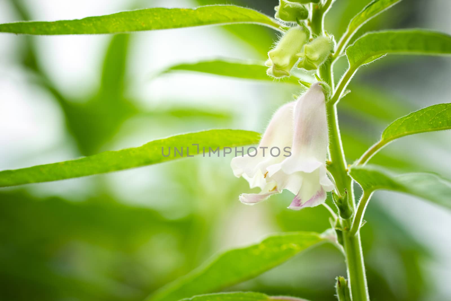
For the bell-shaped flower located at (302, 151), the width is 2.0 cm.
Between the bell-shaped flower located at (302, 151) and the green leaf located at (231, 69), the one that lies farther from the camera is the green leaf.
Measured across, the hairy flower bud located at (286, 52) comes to 0.6 cm.
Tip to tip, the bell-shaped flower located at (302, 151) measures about 3.1 cm.
